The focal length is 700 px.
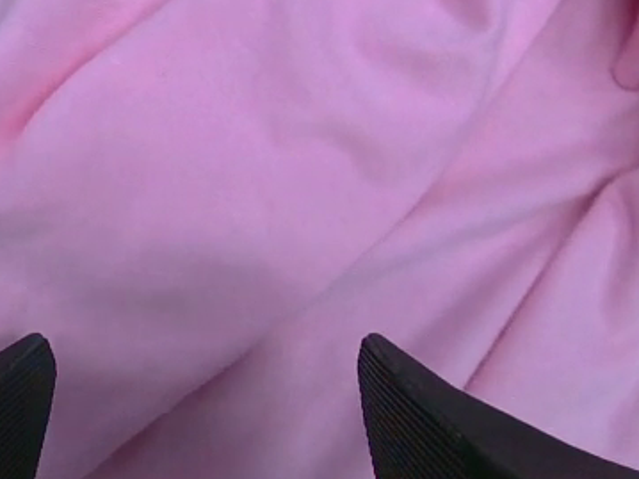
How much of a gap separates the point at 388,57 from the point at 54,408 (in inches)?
4.85

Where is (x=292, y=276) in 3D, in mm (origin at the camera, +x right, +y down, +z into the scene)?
(-7, 10, 178)

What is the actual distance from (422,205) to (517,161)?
0.103ft

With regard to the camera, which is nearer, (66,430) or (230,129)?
(66,430)

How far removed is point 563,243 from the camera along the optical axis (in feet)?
0.675

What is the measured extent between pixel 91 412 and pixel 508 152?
5.17 inches

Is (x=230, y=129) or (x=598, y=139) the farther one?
(x=598, y=139)

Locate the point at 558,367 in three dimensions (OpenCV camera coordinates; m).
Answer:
(0.066, 0.036, 0.202)

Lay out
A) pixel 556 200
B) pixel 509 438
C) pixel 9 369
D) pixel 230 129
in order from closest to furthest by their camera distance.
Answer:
pixel 509 438, pixel 9 369, pixel 230 129, pixel 556 200

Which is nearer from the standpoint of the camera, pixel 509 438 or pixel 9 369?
pixel 509 438

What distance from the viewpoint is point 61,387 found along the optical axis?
0.516ft

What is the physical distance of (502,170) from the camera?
0.659 feet

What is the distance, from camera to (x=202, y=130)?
17.5 centimetres

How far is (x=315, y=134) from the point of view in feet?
0.604

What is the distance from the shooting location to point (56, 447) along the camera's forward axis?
6.09 inches

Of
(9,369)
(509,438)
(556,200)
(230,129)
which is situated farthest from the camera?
(556,200)

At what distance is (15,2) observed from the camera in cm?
15.8

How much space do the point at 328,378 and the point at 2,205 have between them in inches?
3.56

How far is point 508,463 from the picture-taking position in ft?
0.270

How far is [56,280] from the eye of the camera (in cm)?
15.8

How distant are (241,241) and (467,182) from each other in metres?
0.065

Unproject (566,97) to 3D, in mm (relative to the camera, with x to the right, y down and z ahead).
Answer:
(70, -40, 209)
